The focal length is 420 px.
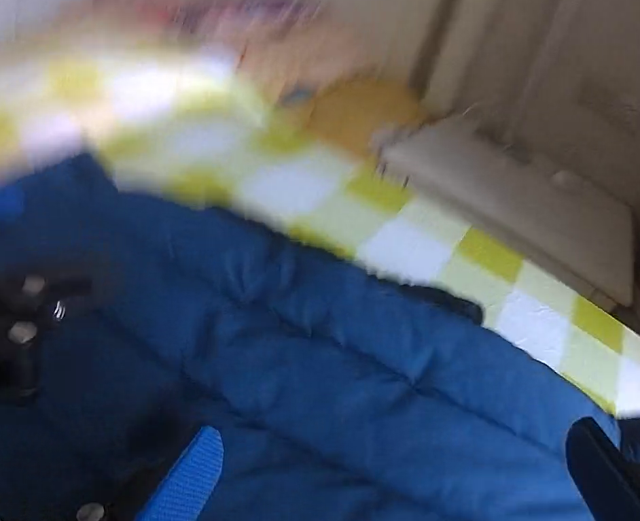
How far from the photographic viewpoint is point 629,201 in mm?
768

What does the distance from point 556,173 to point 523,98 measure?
0.186 m

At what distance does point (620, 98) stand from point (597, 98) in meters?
0.053

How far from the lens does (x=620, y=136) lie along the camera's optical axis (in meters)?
0.721

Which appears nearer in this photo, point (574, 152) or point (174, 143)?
point (174, 143)

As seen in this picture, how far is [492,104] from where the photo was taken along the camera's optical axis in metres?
0.875

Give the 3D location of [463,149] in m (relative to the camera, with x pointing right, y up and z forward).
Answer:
(0.282, 0.232, 0.804)

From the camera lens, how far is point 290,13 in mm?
862

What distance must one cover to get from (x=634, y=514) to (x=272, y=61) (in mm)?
897

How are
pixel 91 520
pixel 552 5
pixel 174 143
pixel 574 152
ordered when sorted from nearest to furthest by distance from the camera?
pixel 91 520, pixel 174 143, pixel 552 5, pixel 574 152

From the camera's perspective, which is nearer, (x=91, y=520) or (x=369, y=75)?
(x=91, y=520)

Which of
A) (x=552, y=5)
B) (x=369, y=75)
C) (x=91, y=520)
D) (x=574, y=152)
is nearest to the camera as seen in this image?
(x=91, y=520)

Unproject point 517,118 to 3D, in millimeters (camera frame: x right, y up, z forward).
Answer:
(433, 338, 850)

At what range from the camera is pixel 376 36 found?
0.932m

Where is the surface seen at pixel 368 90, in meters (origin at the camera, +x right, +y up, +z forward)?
(0.100, 0.402, 0.934)

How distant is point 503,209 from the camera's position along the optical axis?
0.669 m

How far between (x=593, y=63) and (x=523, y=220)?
0.424 m

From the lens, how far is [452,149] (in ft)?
2.614

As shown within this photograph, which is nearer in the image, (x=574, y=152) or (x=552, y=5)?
(x=552, y=5)

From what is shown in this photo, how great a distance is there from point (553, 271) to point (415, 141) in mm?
362

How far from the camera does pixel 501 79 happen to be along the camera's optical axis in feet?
2.732

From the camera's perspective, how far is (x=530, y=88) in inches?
31.31

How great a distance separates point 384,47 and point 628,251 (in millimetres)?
725
